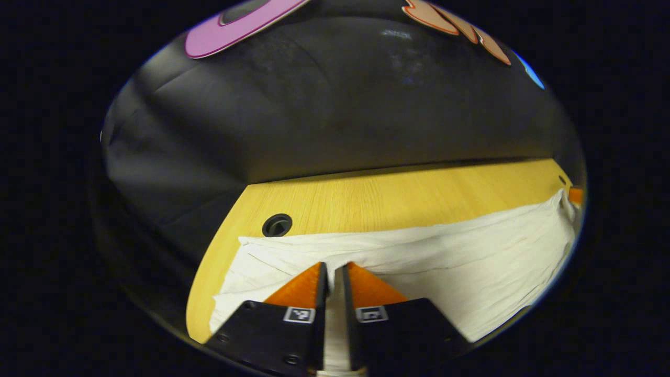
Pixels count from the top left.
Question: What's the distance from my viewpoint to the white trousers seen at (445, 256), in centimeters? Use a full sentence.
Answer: The distance from the camera to the white trousers seen at (445, 256) is 12.3 centimeters.

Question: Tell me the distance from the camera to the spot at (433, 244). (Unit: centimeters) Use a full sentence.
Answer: The distance from the camera to the spot at (433, 244) comes out to 13.6 centimeters.

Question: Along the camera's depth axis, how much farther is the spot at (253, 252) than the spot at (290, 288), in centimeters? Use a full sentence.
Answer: Compared with the spot at (290, 288), the spot at (253, 252) is farther from the lens by 8.6 centimeters.

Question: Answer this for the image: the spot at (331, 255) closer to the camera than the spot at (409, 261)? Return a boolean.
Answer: false

